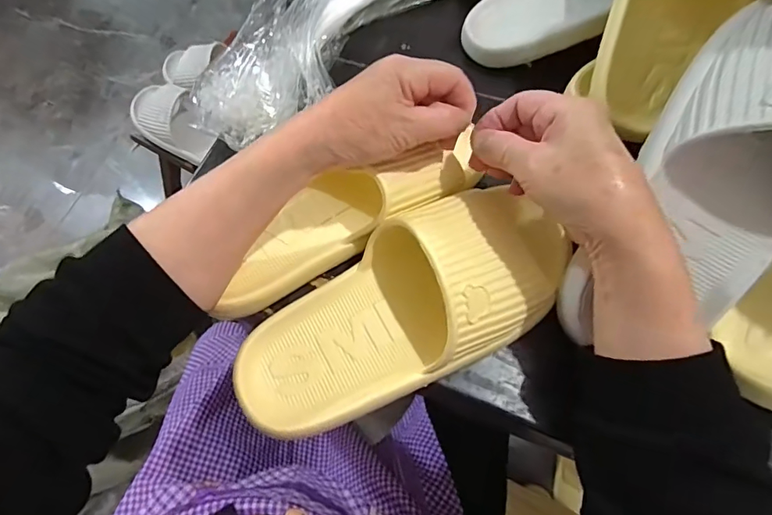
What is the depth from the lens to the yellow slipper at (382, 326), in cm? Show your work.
Edges: (235, 393), (563, 229)
True size across the line of sight ≈ 24.3 cm
Size in pixels = √((563 - 235)² + (393 - 229)²) = 367 px
Focal length ≈ 470 px
Distance = focal length · true size / size in pixels = 470 · 24.3 / 367 = 31.1 cm
